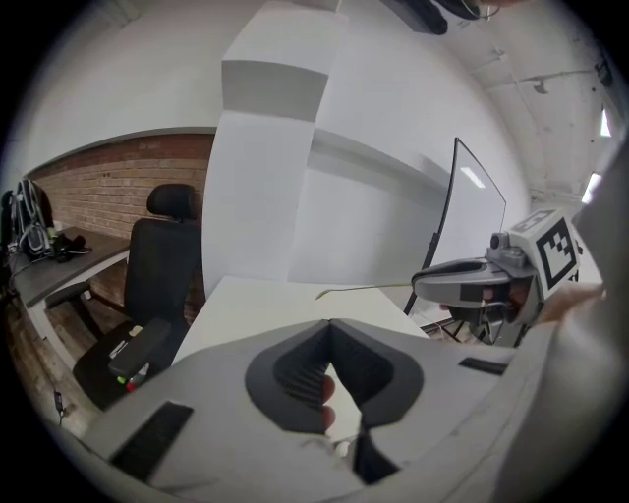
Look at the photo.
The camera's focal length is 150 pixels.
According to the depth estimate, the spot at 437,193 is 911 millimetres from the camera.
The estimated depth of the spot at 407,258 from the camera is 1027 millimetres.
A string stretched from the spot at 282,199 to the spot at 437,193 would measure 1129 millimetres.
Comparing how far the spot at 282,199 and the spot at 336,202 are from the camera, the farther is the spot at 336,202.
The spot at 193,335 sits 285 millimetres from the camera.
